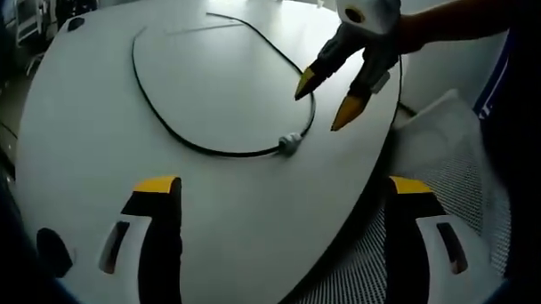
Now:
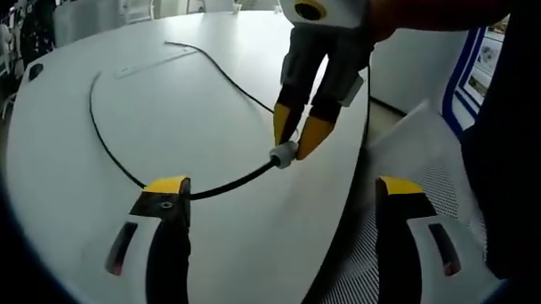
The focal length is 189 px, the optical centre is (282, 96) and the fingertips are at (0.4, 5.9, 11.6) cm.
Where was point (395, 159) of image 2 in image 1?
[423, 140]
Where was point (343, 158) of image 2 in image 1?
[372, 135]
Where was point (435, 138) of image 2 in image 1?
[461, 122]
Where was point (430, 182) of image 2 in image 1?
[455, 164]
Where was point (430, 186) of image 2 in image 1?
[455, 167]
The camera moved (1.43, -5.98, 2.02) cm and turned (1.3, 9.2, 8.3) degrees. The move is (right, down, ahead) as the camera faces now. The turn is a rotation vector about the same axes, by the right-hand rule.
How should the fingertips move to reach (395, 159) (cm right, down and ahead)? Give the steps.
In image 1: (423, 140)
Lens distortion: too large to triangulate
Depth ~ 28.6 cm
Right of the camera ~ 20.5 cm
Down from the camera ~ 11.4 cm
From the fingertips = (right, down, depth) - fingertips = (20.5, 11.4, 28.6) - (0.4, 5.9, 11.6) = (20.1, 5.5, 17.0) cm
Between the fingers? no
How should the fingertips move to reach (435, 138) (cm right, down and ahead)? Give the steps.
In image 1: (461, 122)
Lens distortion: too large to triangulate
Depth ~ 22.8 cm
Right of the camera ~ 24.9 cm
Down from the camera ~ 6.8 cm
From the fingertips = (right, down, depth) - fingertips = (24.9, 6.8, 22.8) - (0.4, 5.9, 11.6) = (24.5, 0.9, 11.2) cm
Between the fingers? no
